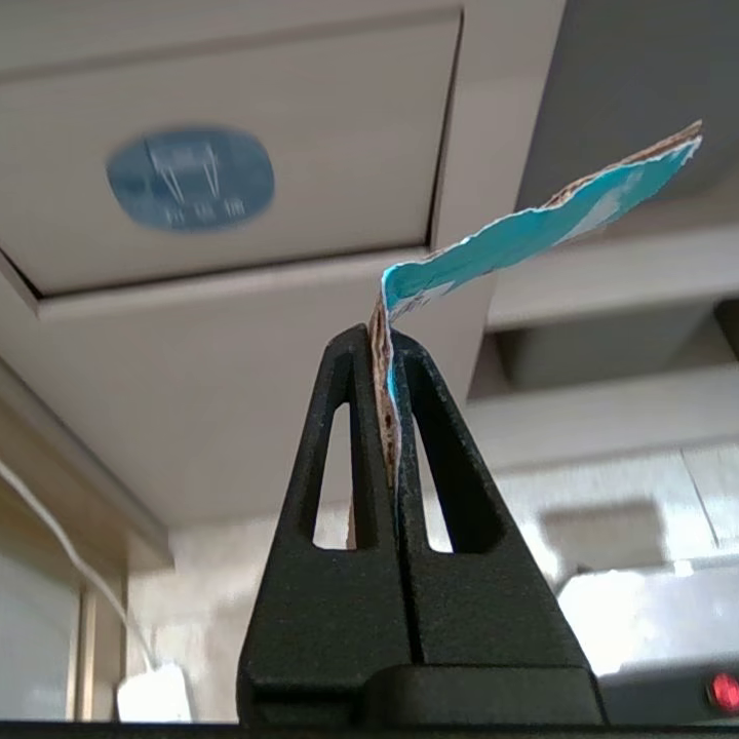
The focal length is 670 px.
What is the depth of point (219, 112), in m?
0.363
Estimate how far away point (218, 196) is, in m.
0.428
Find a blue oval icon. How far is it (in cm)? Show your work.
Position in the image: (190, 178)
Edges: (110, 188), (272, 171)
Apparent size = sqrt((272 - 110)^2 + (188 - 171)^2) = 163 px
Actual size: about 9.8 cm
Depth = focal length * actual size / apparent size = 670 * 9.8 / 163 = 40.3 cm
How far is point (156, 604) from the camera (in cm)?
95.1
